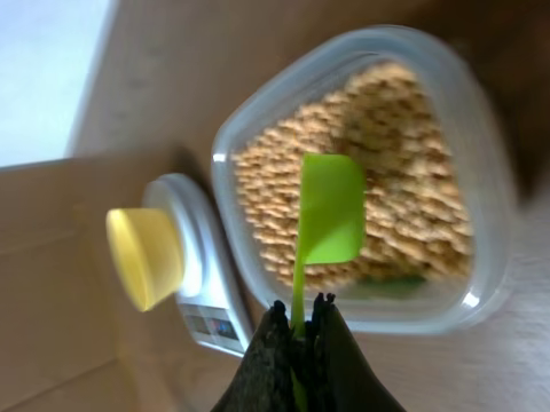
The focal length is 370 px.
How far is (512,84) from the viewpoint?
6.16 inches

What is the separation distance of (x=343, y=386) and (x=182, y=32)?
15.30 inches

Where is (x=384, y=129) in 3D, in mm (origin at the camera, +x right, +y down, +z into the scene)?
(46, -32, 154)

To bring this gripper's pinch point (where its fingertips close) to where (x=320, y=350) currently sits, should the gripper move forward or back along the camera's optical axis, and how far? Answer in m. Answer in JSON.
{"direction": "back", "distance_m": 0.025}

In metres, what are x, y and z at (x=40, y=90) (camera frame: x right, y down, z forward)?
(-0.430, -0.212, 0.694)

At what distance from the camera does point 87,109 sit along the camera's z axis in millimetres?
753

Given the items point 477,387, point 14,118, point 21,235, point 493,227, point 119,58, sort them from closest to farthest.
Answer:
point 493,227
point 477,387
point 119,58
point 14,118
point 21,235

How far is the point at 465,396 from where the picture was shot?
0.211m

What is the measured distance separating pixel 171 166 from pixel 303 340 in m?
0.428

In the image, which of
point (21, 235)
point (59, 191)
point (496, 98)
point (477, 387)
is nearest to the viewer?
point (496, 98)

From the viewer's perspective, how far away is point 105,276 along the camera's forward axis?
99.7 cm

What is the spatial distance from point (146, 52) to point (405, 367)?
438 mm

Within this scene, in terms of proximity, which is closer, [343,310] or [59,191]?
[343,310]

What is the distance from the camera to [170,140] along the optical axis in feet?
1.512

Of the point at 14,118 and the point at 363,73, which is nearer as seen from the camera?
the point at 363,73

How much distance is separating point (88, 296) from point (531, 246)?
3.765ft

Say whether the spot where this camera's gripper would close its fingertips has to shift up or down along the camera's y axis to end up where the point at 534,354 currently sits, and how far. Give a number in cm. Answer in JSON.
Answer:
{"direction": "down", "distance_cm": 3.8}

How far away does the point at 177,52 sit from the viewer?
1.294 feet

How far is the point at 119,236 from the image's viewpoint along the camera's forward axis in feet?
1.493

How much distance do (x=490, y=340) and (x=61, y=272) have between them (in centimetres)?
112.2

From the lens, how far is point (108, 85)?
607mm

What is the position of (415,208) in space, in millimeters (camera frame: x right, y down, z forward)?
(58, 1, 151)

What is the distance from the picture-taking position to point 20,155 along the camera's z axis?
0.972 meters

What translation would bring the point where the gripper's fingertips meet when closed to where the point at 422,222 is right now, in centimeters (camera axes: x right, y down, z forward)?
(5.7, -2.7, 5.5)

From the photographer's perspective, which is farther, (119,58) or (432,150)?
(119,58)

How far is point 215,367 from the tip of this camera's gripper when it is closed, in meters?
0.473
